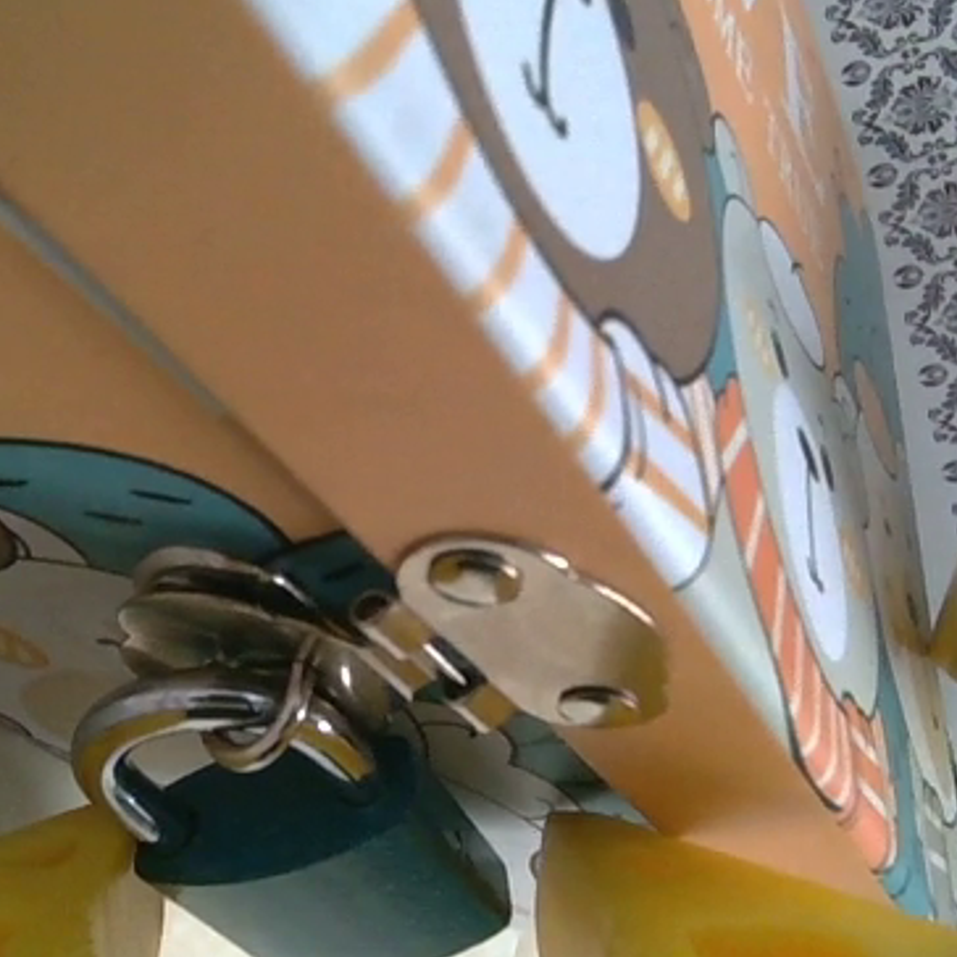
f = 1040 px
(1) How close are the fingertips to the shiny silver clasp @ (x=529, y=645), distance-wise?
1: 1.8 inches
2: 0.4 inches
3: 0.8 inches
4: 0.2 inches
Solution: 1
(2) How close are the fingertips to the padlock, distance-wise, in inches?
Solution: 0.7 inches
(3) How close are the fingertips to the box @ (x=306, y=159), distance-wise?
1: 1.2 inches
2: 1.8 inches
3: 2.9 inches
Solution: 3
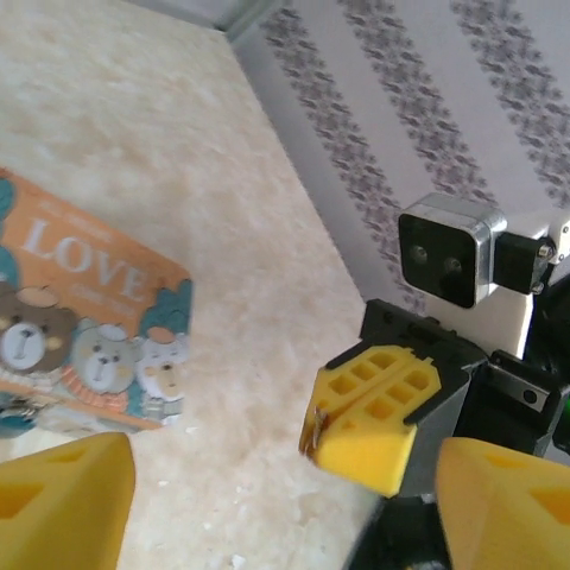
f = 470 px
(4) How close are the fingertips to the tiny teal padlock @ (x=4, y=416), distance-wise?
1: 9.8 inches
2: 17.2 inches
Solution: 1
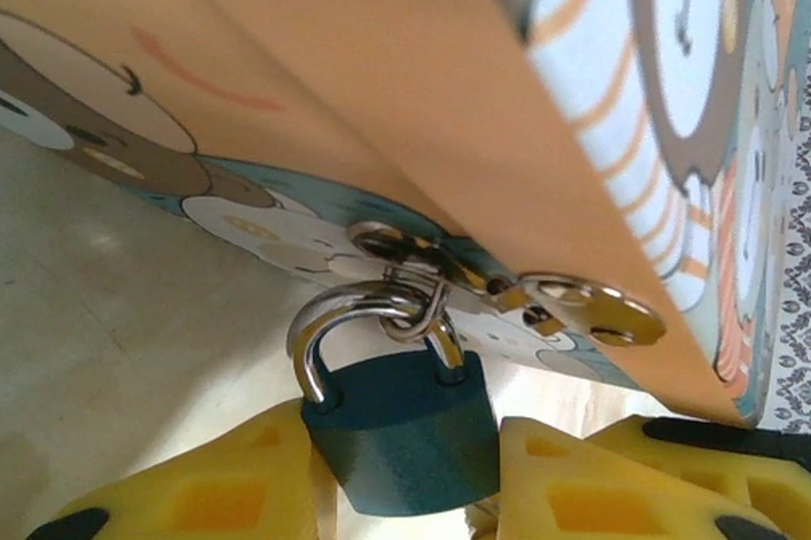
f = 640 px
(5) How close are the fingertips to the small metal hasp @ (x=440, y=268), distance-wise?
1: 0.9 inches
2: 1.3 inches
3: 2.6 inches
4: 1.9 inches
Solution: 2
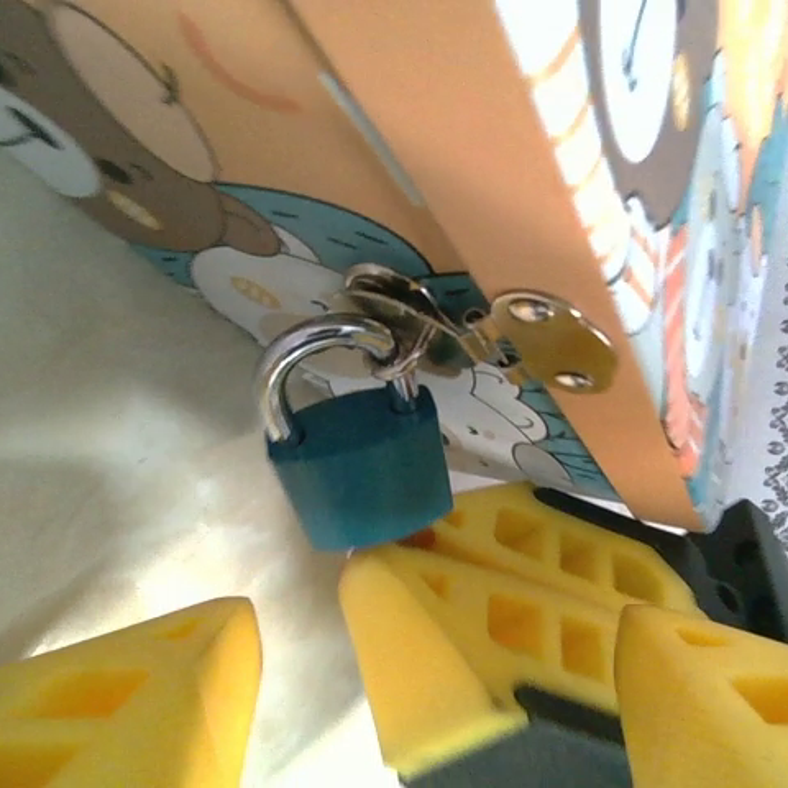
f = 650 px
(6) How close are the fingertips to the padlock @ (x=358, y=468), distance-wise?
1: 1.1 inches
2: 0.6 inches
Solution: 1
